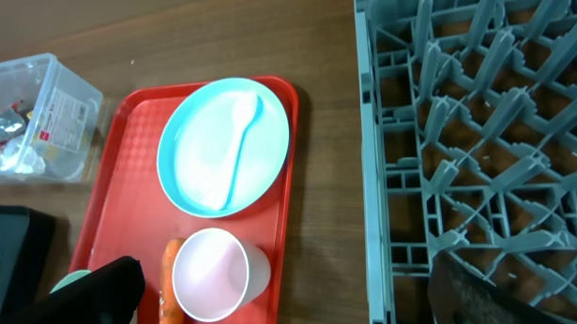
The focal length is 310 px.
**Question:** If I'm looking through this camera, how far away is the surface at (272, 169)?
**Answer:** ~359 mm

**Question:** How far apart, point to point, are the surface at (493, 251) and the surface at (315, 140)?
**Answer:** ~203 mm

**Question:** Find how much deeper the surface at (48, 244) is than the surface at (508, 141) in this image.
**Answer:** ~147 mm

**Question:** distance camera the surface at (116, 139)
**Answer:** ~458 mm

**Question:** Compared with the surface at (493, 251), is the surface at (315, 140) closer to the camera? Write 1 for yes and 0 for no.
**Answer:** 0

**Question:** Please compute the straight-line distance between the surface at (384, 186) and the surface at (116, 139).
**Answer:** ~397 mm

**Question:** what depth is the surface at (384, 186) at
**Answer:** ~273 mm

